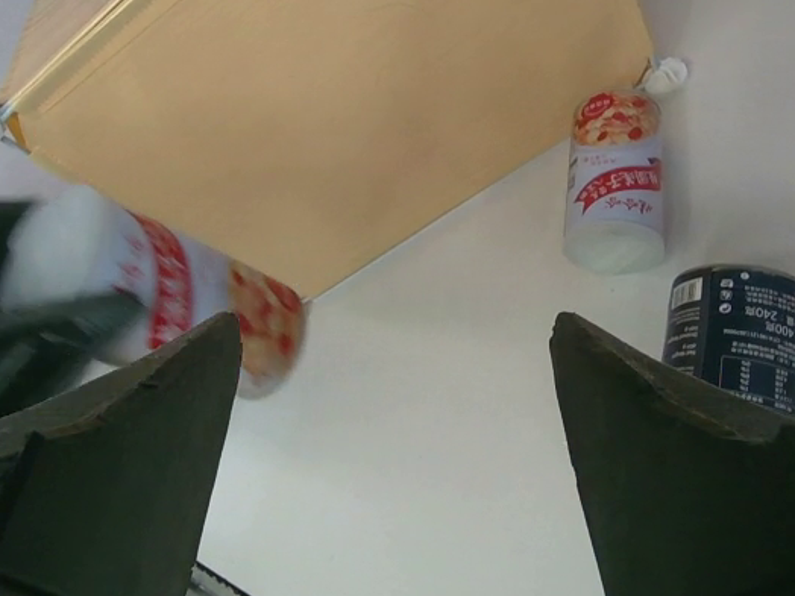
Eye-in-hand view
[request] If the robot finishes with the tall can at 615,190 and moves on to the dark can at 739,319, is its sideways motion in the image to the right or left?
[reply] right
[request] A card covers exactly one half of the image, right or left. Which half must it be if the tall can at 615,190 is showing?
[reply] left
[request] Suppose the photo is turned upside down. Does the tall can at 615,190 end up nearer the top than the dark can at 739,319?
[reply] no
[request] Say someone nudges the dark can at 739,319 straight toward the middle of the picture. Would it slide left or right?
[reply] left
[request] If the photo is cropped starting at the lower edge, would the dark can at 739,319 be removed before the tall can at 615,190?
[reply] yes
